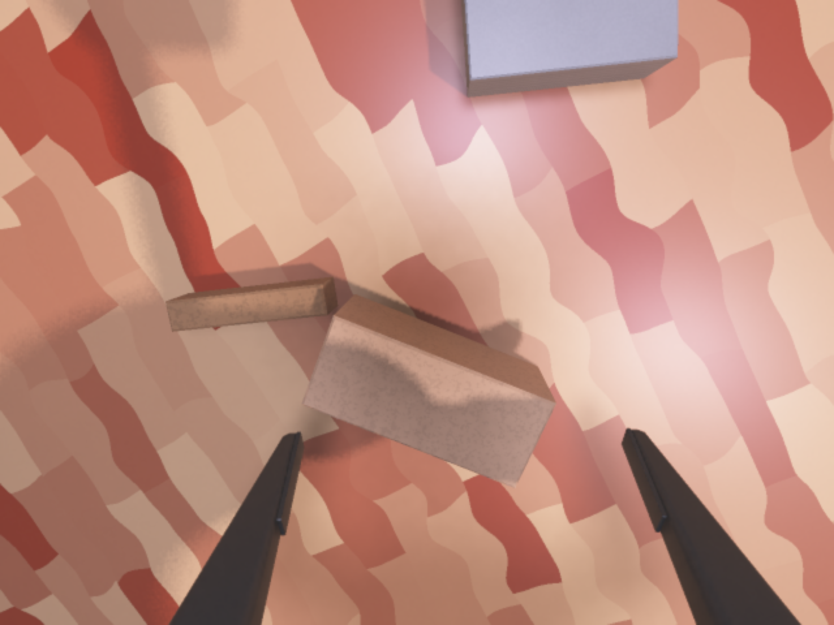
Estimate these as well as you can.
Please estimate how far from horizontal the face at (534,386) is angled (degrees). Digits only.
90

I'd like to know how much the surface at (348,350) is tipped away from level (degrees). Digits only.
0

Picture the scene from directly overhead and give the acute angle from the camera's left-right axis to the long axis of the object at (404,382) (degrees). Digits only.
21

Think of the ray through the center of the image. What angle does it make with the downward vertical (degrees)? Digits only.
13

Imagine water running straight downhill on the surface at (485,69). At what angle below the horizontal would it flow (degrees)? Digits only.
2

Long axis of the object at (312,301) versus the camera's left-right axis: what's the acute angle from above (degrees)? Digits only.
7

